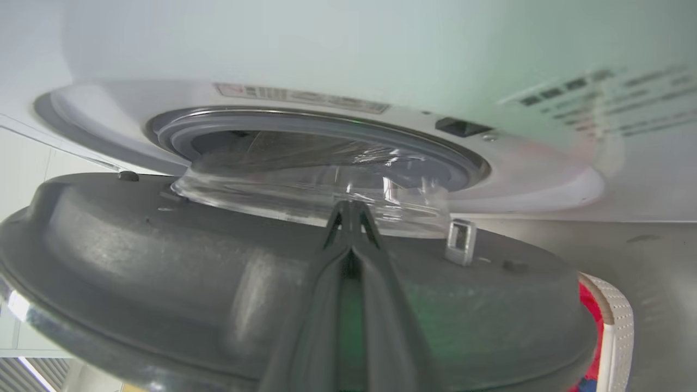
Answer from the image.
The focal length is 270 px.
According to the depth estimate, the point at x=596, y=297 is 13.0 inches from the camera.
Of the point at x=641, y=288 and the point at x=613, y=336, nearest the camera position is the point at x=613, y=336.
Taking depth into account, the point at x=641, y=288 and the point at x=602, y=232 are 3.9 inches apart.
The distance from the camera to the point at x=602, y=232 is 17.7 inches.
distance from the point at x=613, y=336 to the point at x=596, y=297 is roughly 1.8 inches
